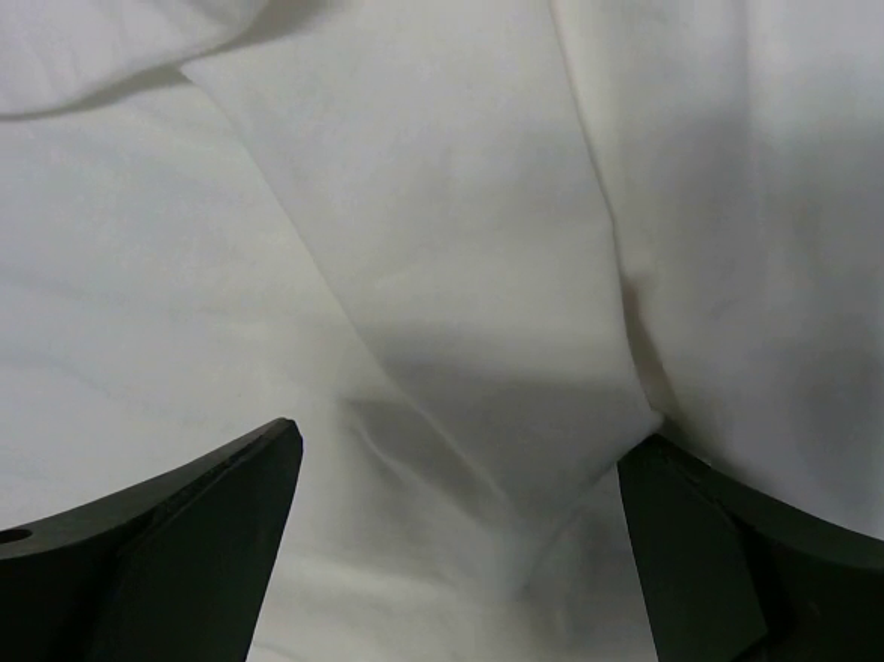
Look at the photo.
Distance from the claw tips to the white cloth at (347,232) is estimated at 57 millimetres.
